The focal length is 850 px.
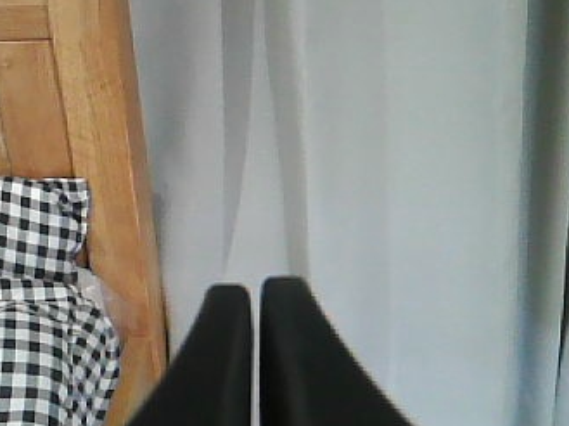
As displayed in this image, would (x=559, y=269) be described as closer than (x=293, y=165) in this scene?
No

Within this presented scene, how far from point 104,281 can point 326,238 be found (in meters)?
0.237

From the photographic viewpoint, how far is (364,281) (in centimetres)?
96.8

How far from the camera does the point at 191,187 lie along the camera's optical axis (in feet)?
3.132

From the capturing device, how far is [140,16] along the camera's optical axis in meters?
0.872

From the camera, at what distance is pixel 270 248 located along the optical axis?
3.169 ft

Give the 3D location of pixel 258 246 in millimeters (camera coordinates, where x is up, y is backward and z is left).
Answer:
(-38, -971, 29)

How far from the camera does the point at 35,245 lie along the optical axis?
830 mm

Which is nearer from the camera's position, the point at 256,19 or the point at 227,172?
the point at 256,19

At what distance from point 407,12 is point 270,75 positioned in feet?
0.499

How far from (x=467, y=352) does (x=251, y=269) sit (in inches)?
10.47

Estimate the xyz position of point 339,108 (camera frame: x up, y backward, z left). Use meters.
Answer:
(0.107, -0.872, -0.056)

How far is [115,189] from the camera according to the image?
0.845m

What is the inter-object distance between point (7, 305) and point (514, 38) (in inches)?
21.55

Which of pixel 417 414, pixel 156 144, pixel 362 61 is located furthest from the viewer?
pixel 417 414

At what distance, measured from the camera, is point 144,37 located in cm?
88.2

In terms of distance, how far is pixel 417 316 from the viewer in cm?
99.8

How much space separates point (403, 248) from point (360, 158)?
0.123 meters

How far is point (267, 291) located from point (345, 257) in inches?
32.85

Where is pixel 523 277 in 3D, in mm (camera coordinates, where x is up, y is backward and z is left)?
(-80, -1117, -301)

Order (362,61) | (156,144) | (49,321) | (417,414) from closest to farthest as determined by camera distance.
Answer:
(49,321), (362,61), (156,144), (417,414)

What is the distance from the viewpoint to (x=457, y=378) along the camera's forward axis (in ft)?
3.379

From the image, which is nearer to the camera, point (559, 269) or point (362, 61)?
point (362, 61)
